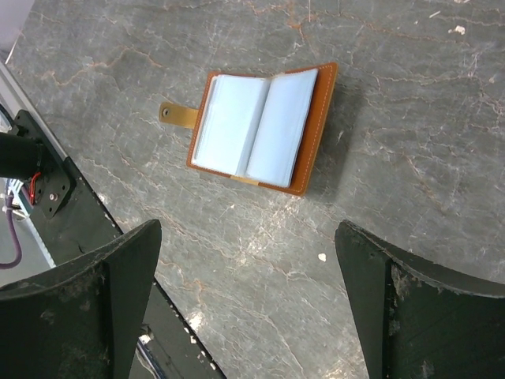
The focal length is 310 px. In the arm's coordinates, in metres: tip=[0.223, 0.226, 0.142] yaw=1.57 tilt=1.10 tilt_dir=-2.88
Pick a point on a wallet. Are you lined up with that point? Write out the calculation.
Wallet: pixel (256, 125)
Going straight down, the gripper lands at: (316, 231)
Gap right in the picture ≈ -0.048 m
Gap up in the picture ≈ 0.097 m
Picture right, in the arm's axes = (cos(yaw), sin(yaw)) = (cos(1.57), sin(1.57)) = (0.001, 1.000)
Picture up, in the arm's axes = (-sin(yaw), cos(yaw)) = (-1.000, 0.001)
Move = gap right × picture right + gap up × picture up = -0.048 × (0.001, 1.000) + 0.097 × (-1.000, 0.001) = (-0.097, -0.048) m
Goal = tip + move = (0.223, 0.226) + (-0.097, -0.048) = (0.126, 0.178) m
Length of the move = √((-0.097)² + (-0.048)²) = 0.108 m
Lined up (within 0.02 m)? 0.108 ≥ 0.02, so no
